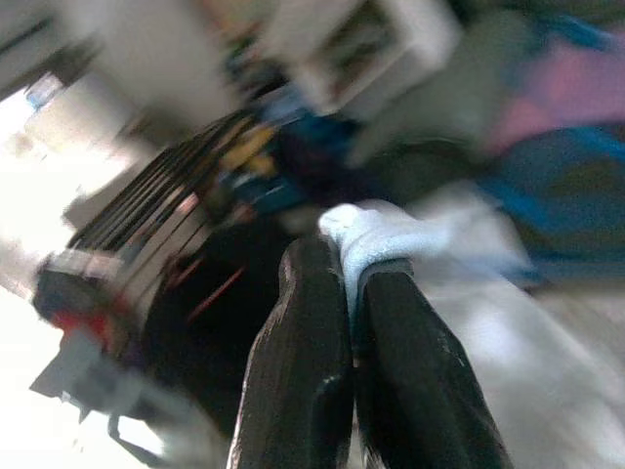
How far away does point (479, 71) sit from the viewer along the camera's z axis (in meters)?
0.951

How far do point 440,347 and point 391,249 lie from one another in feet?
0.085

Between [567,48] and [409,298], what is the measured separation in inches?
44.62

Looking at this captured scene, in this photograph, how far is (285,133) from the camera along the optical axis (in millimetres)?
921

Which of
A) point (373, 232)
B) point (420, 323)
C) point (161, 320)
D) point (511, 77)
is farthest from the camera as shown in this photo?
point (511, 77)

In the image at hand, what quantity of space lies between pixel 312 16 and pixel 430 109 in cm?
44.8

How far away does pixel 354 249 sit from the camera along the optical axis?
0.081m

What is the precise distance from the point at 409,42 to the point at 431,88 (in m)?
0.130

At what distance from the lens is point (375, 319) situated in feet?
0.214

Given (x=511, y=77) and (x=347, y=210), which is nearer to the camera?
(x=347, y=210)

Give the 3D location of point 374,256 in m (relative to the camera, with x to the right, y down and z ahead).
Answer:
(0.012, 0.005, 0.080)

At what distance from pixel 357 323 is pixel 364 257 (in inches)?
0.54

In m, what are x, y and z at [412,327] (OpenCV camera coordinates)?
(0.016, 0.015, 0.063)

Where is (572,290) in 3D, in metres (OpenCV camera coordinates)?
(0.628, 0.140, 0.947)

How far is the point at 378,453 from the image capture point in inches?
2.49

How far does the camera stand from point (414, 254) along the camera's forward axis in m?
0.090

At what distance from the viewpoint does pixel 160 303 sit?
80.2 centimetres

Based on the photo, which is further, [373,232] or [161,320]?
[161,320]

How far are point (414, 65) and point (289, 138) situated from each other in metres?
0.424

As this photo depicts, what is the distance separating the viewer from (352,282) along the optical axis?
3.05 inches

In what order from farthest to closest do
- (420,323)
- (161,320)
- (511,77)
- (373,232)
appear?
1. (511,77)
2. (161,320)
3. (373,232)
4. (420,323)

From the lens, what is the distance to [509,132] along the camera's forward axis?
0.840m
